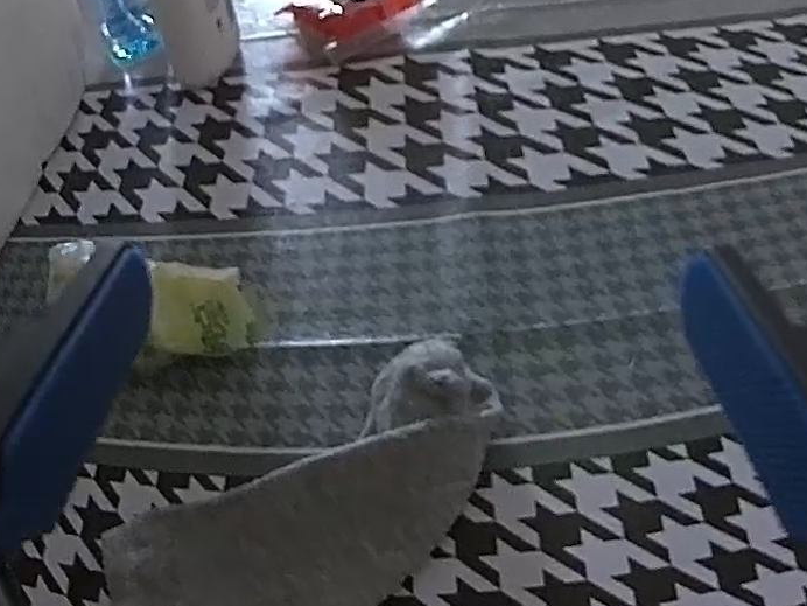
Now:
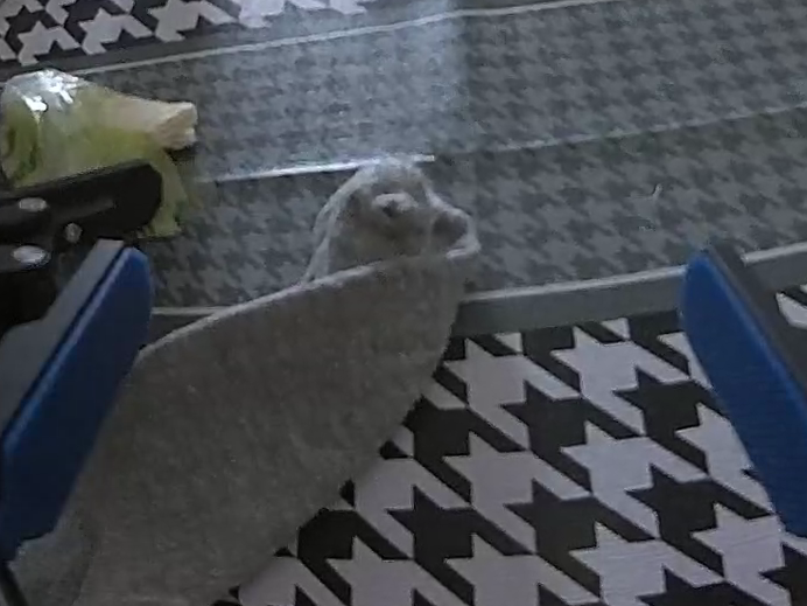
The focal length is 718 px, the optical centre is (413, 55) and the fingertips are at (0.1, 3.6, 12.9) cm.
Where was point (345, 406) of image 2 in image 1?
[406, 522]
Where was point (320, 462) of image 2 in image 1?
[387, 562]
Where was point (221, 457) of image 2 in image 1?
[310, 560]
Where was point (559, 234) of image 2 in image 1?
[558, 395]
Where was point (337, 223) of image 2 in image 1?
[395, 389]
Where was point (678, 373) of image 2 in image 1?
[647, 494]
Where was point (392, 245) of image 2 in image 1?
[439, 406]
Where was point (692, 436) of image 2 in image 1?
[658, 537]
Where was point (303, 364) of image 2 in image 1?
[374, 493]
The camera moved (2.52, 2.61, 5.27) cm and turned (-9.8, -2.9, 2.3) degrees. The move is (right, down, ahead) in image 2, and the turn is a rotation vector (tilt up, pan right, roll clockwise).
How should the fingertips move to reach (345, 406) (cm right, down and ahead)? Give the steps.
In image 1: (406, 522)
Lens distortion: large, but it mostly cancels out here
Corrected for the turn = (406, 522) rotated by (9.8, 2.9, -2.3) degrees = (456, 363)
Disparity in x = 456 - 345 = 111 px
Pixels from centre = 456 - 413 = 43 px
Depth = (focal length · move right - pixels from centre · move ahead) / disparity = (718 · 2.52 - 43 · 5.27) / 111 = (1809.36 - 226.61) / 111 = 1582.75 / 111 = 14.3 cm
Right of the camera ≈ -1.5 cm
Down from the camera ≈ 7.7 cm
From the fingertips = (right, down, depth) - fingertips = (-1.5, 7.7, 14.3) - (0.1, 3.6, 12.9) = (-1.6, 4.1, 1.4) cm
Would closing now pinch that exact spot? no
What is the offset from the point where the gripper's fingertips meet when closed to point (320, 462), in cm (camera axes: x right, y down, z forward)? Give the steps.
In image 1: (387, 562)
Lens distortion: too large to triangulate
Depth ≈ 12.7 cm
Right of the camera ≈ -1.9 cm
Down from the camera ≈ 8.2 cm
From the fingertips = (right, down, depth) - fingertips = (-1.9, 8.2, 12.7) - (0.1, 3.6, 12.9) = (-2.0, 4.6, -0.2) cm
Would closing now pinch that exact spot? no
